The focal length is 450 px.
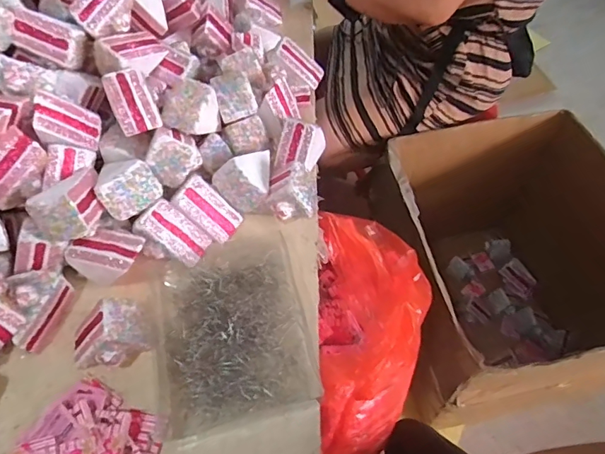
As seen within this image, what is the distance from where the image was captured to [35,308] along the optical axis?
1.713ft

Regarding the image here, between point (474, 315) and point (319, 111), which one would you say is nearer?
point (319, 111)

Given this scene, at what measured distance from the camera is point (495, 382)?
0.960m

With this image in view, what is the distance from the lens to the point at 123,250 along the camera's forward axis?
53.4cm

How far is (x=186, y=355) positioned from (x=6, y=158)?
31.6 cm

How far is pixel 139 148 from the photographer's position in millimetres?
608

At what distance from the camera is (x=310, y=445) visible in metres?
0.467

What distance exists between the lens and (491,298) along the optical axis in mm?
1533

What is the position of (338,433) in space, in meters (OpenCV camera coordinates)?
(0.049, 0.279, 0.610)

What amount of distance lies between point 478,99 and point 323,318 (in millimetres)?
773

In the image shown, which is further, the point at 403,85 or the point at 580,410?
the point at 580,410

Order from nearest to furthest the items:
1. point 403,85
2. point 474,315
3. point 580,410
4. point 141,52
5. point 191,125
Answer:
point 191,125 < point 141,52 < point 403,85 < point 580,410 < point 474,315

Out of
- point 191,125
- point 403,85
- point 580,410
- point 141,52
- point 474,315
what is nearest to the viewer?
point 191,125

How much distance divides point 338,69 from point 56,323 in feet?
3.121

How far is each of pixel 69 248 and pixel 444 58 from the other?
36.22 inches

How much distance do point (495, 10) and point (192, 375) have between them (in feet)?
3.293

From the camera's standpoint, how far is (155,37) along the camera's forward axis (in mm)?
689

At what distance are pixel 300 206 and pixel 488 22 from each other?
0.765m

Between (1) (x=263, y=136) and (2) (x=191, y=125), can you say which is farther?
(1) (x=263, y=136)

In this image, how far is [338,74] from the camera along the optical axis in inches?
47.28

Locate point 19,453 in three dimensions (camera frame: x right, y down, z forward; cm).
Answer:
(-29.3, 23.4, 46.3)

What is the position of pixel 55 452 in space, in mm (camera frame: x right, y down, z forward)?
(-247, 226, 449)

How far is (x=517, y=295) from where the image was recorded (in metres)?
1.577
